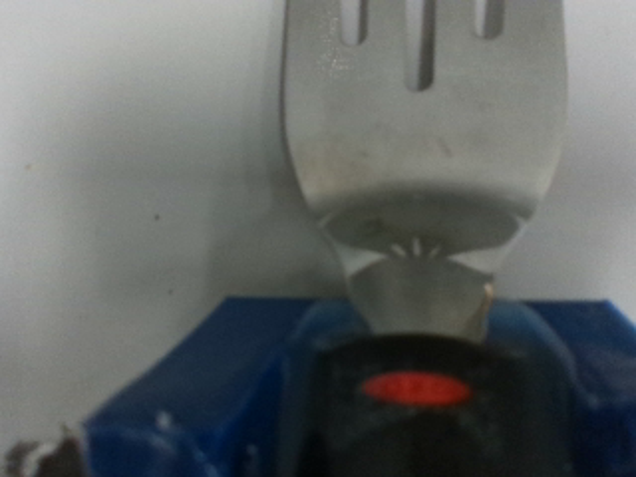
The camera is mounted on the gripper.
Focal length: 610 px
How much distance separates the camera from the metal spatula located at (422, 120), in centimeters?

About 8.8 cm.

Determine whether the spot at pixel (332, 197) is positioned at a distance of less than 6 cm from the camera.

No.

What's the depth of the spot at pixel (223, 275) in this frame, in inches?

The depth is 3.8 in.

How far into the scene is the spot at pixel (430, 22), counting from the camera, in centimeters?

Around 9.1 cm.

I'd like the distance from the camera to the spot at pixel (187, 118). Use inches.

It's about 4.0 in away.

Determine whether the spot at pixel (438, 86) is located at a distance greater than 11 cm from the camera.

No.

